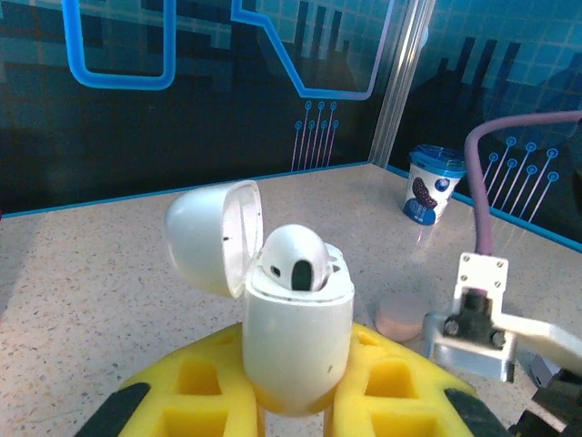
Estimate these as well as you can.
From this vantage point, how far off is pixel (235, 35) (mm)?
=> 534
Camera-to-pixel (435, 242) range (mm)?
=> 526
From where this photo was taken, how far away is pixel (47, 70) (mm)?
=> 404
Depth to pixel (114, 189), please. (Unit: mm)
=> 514
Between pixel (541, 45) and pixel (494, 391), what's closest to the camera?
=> pixel (494, 391)
